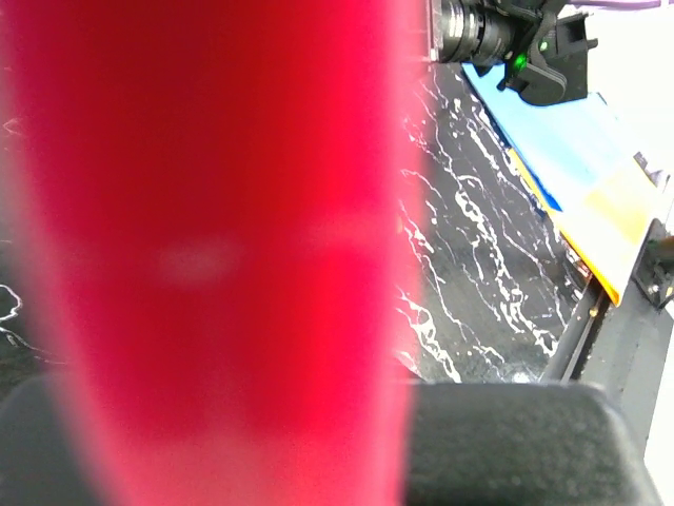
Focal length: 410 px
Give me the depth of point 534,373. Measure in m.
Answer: 0.42
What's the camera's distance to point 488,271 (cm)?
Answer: 44
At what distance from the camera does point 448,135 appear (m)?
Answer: 0.48
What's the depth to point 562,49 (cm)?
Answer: 39
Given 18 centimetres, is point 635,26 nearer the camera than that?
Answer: Nope
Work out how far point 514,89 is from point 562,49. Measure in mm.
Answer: 53
